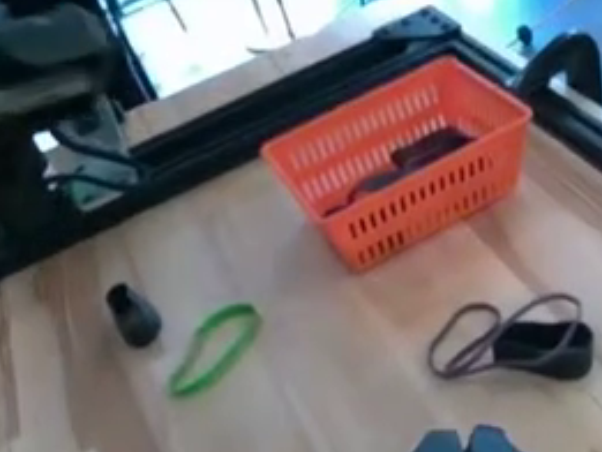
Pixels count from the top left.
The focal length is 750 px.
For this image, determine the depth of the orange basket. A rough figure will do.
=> It's roughly 53 centimeters from the lens.
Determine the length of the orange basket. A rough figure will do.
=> 17 centimeters.
